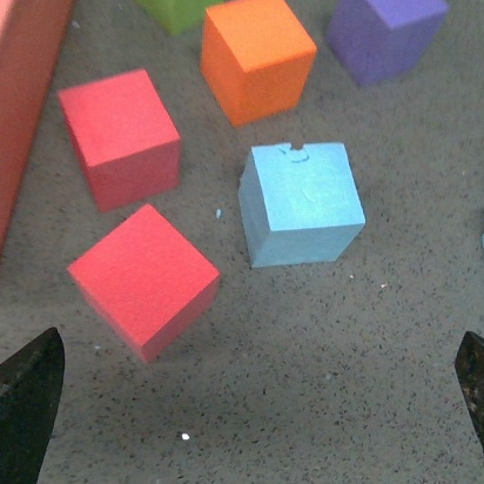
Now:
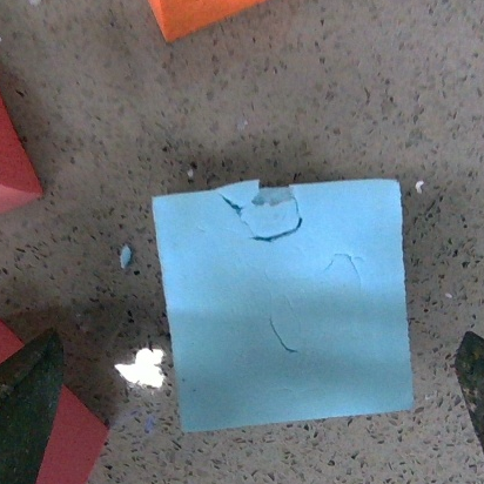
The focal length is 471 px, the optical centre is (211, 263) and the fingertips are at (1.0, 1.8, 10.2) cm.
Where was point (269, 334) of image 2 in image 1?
[301, 195]
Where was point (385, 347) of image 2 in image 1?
[348, 199]
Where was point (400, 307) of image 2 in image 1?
[352, 185]
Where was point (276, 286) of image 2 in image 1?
[302, 177]
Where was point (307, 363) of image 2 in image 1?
[317, 205]
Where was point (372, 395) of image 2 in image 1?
[346, 217]
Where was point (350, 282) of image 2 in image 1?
[331, 177]
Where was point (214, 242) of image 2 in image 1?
[276, 162]
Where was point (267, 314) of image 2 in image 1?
[299, 187]
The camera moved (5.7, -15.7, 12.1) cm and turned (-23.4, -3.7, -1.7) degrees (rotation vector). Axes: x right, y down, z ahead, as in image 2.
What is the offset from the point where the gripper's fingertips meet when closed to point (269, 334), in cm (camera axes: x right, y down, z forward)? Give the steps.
Same point in image 1: (301, 195)
Lens distortion: small
Without the rotation = (301, 195) rotated by (23.4, 3.7, 1.7) degrees = (356, -26)
Parallax in y = -26 - 334 = -360 px
Pixels from centre = -26 - 263 = -289 px
Depth = (focal length * move down - pixels from centre * move ahead) / parallax = (471 * (-15.7) - (-289) * 12.1) / (-360) = (-7394.7 - (-3496.9)) / (-360) = -3897.8 / (-360) = 10.8 cm
Right of the camera = (x - centre x) * depth / focal length = (269 - 211) * 10.8 / 471 = 1.3 cm
Down from the camera = (y - centre y) * depth / focal length = (334 - 263) * 10.8 / 471 = 1.6 cm
From the fingertips = (right, down, depth) - fingertips = (1.3, 1.6, 10.8) - (1.0, 1.8, 10.2) = (0.3, -0.2, 0.6) cm
Would closing now pinch that exact spot? maybe
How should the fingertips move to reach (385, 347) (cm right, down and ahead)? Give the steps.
Same point in image 1: (348, 199)
Lens distortion: small
Without the rotation = (348, 199) rotated by (23.4, 3.7, 1.7) degrees = (412, -20)
Parallax in y = -20 - 347 = -367 px
Pixels from centre = -20 - 263 = -283 px
Depth = (focal length * move down - pixels from centre * move ahead) / parallax = (471 * (-15.7) - (-283) * 12.1) / (-367) = (-7394.7 - (-3424.3)) / (-367) = -3970.4 / (-367) = 10.8 cm
Right of the camera = (x - centre x) * depth / focal length = (385 - 211) * 10.8 / 471 = 4.0 cm
Down from the camera = (y - centre y) * depth / focal length = (347 - 263) * 10.8 / 471 = 1.9 cm
From the fingertips = (right, down, depth) - fingertips = (4.0, 1.9, 10.8) - (1.0, 1.8, 10.2) = (3.0, 0.1, 0.6) cm
Would closing now pinch that exact spot? maybe
